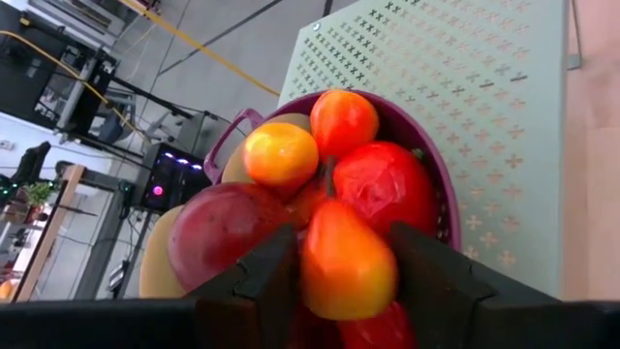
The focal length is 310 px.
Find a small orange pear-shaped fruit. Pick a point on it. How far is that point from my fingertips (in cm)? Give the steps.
Where the fingertips would meet: pixel (341, 232), depth ≈ 11.0 cm
Small orange pear-shaped fruit: pixel (350, 272), depth ≈ 8.5 cm
Ahead = object depth - fingertip depth = 8.5 - 11.0 = -2.5 cm
Right of the fingertips ≈ 0.0 cm
Down from the fingertips ≈ 0.7 cm
Straight-line distance = sqrt(ahead^2 + right^2 + down^2) = sqrt((-2.5)^2 + 0.0^2 + 0.7^2) = 2.6 cm
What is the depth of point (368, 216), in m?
0.11
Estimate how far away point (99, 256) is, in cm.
213.9
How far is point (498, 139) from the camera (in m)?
0.16
